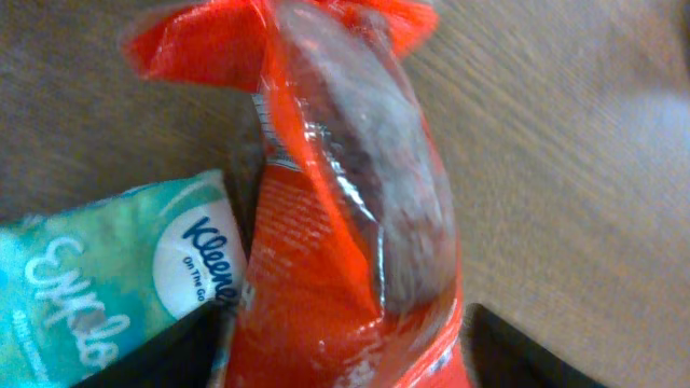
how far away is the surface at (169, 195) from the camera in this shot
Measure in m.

0.091 m

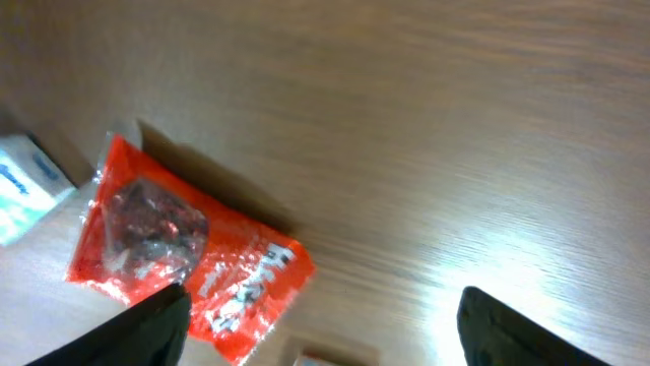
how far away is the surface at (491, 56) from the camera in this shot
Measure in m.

0.181 m

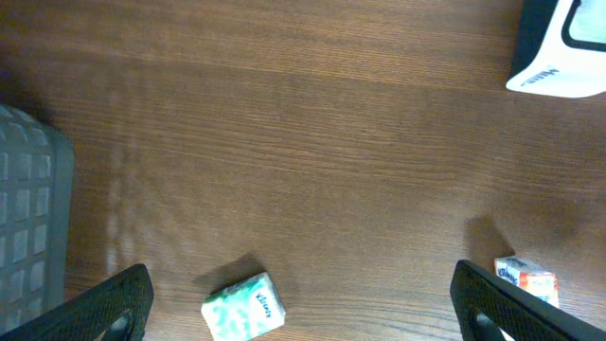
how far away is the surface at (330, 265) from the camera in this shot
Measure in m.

0.335 m

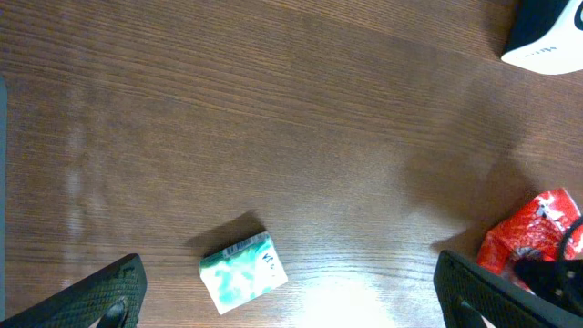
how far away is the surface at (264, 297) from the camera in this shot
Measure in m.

0.325 m

